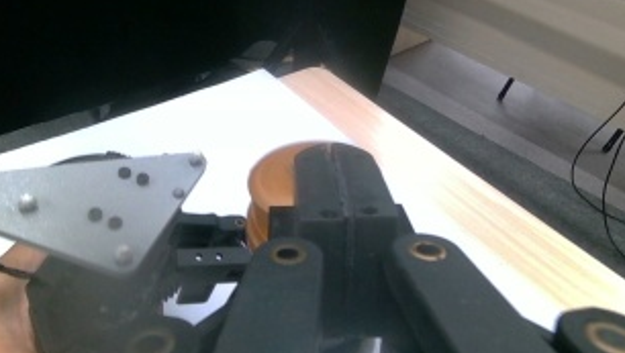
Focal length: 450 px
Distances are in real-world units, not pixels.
Q: How far is point (344,5) located from point (613,223)?
A: roughly 105.9 centimeters
Q: is point (613,223) more distant from the lens than point (119,60)
A: yes
Q: Looking at this photo, what's the depth of point (66,251)?
A: 13.8 centimeters from the camera.
Q: depth from camera for point (176,254)
A: Somewhere near 21.6 centimeters.
Q: How far are point (66,251) and point (176,254) from each other?
A: They're about 8.0 centimeters apart.
